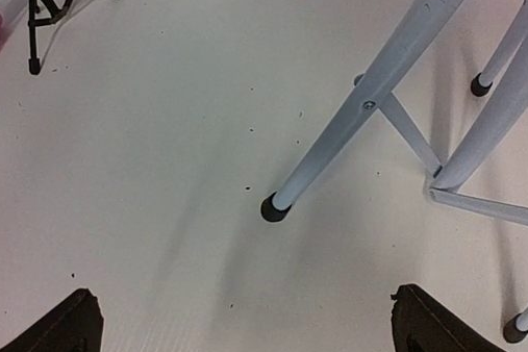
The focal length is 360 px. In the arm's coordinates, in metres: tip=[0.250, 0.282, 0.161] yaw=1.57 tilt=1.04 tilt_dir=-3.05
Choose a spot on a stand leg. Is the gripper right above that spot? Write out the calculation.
Stand leg: pixel (381, 78)
Going straight down, the gripper lands at: (283, 326)
Offset right in the image ≈ 0.054 m
Offset up in the image ≈ 0.081 m
Image right, in the arm's axes = (cos(yaw), sin(yaw)) = (cos(1.57), sin(1.57)) = (0.001, 1.000)
Image up, in the arm's axes = (-sin(yaw), cos(yaw)) = (-1.000, 0.001)
Move = offset right × image right + offset up × image up = 0.054 × (0.001, 1.000) + 0.081 × (-1.000, 0.001) = (-0.081, 0.054) m
Goal = tip + move = (0.250, 0.282) + (-0.081, 0.054) = (0.169, 0.336) m
Length of the move = √((-0.081)² + 0.054²) = 0.097 m
Lined up (within 0.02 m)? 0.097 ≥ 0.02, so no
